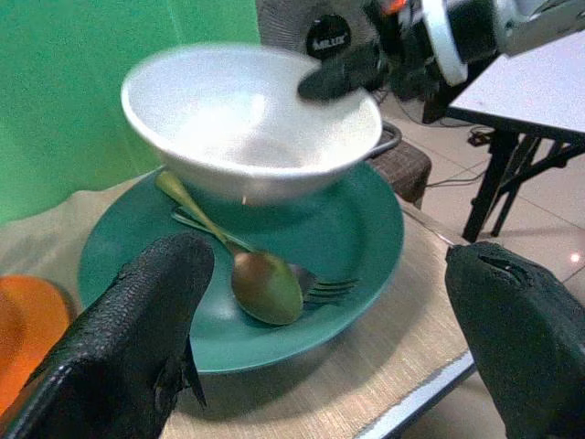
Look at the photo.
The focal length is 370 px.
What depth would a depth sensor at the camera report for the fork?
24.3 centimetres.
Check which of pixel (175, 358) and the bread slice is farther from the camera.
Not in the image.
